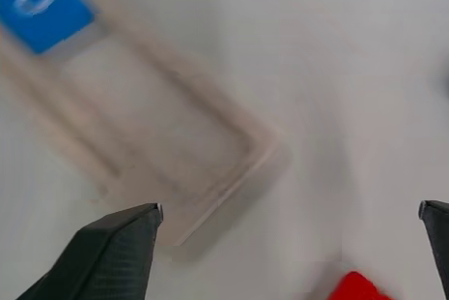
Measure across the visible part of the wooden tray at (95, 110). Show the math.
Actual size: about 6.7 cm
Edge pixels: (61, 150), (157, 40)
Size in the image = sqrt((157 - 61)^2 + (150 - 40)^2) = 146 px
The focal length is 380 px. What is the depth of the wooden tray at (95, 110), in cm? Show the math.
Depth = focal length * actual size / size in the image = 380 * 6.7 / 146 = 17.4 cm
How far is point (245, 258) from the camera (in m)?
0.147
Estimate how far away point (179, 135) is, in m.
0.164
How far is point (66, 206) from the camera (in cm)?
15.0
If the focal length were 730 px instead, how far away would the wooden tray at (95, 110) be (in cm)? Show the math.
Depth = focal length * actual size / size in the image = 730 * 6.7 / 146 = 33.5 cm
